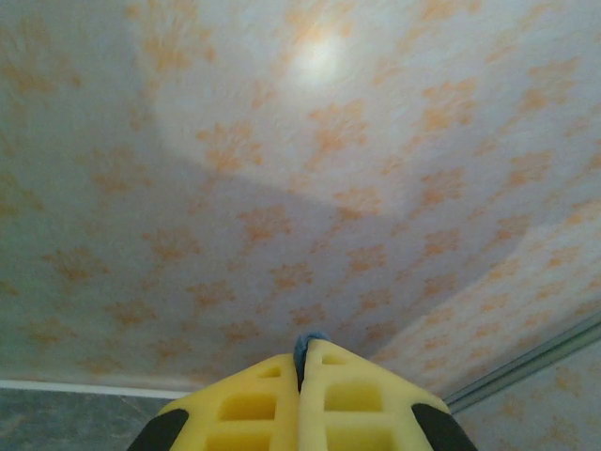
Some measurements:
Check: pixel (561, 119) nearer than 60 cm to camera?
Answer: yes
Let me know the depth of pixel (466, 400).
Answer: roughly 84.3 cm
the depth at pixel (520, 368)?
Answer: roughly 76.9 cm
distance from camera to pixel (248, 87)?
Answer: roughly 26.9 cm
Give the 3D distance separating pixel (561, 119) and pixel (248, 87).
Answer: roughly 29.8 cm
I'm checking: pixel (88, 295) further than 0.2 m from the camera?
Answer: yes
